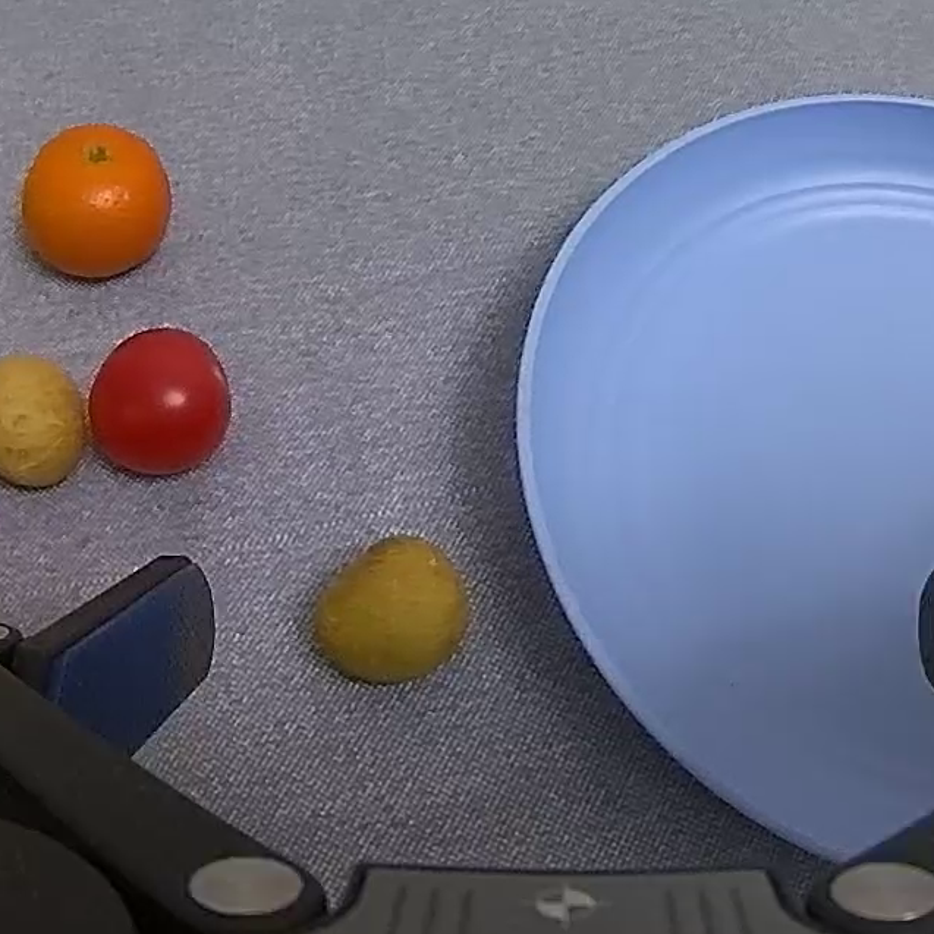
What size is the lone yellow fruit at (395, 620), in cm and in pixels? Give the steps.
True size ≈ 2.6 cm
Endpoints: (348, 561), (435, 670)
Apparent size = √((435 - 348)² + (670 - 561)²) = 139 px
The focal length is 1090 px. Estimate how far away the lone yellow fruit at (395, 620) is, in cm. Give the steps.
Distance from the camera = focal length × true size / apparent size = 1090 × 2.6 / 139 = 20.4 cm
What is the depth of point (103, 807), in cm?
6.6
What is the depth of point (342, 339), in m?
0.254
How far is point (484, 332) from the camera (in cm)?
25.9
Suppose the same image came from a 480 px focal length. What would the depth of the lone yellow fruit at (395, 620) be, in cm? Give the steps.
Distance from the camera = focal length × true size / apparent size = 480 × 2.6 / 139 = 9.0 cm
